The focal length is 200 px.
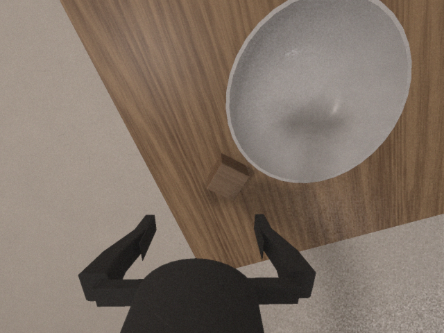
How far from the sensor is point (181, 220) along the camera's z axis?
0.284m

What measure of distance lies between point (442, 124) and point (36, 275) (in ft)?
2.000

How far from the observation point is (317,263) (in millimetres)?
322

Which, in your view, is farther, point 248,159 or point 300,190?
point 300,190

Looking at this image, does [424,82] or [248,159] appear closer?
[248,159]

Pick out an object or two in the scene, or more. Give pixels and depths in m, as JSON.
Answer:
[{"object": "bowl", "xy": [318, 87], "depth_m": 0.215}, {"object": "block", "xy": [227, 177], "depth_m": 0.219}]

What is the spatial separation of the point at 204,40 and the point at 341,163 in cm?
18.6

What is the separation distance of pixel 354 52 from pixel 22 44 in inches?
12.76

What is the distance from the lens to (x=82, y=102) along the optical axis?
222mm

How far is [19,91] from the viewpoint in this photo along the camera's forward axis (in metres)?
0.217

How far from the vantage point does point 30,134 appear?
0.234 m

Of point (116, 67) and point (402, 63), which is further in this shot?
point (116, 67)

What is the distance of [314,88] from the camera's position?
216mm

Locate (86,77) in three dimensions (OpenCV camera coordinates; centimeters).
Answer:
(-14.4, -9.5, 21.2)

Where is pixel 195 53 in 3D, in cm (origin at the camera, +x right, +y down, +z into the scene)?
(-2.7, -11.5, 20.5)

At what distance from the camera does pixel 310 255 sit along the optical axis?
315mm

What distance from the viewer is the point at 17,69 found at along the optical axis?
0.683ft

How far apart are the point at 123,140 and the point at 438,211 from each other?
439 mm
